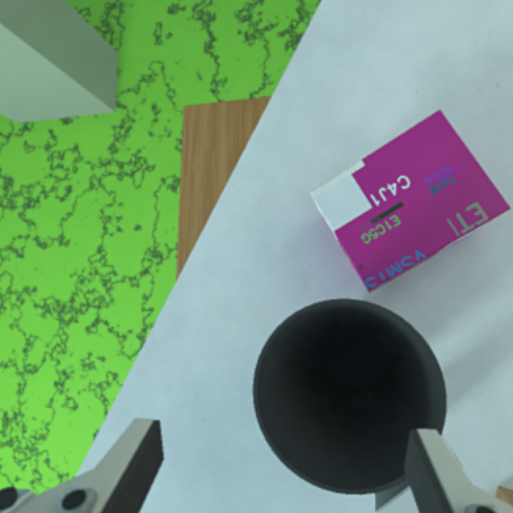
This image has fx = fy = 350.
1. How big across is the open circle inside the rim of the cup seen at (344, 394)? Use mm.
around 82 millimeters
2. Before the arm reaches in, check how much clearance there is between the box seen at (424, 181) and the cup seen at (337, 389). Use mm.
around 15 millimeters
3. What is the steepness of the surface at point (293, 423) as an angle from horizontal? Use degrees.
around 84°
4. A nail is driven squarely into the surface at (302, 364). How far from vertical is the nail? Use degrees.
around 81°
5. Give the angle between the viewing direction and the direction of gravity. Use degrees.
around 20°
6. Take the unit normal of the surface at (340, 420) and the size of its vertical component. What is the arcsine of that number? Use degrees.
around 8°
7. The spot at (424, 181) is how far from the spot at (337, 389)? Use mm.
around 161 millimeters
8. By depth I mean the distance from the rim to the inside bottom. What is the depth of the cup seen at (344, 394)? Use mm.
around 124 millimeters
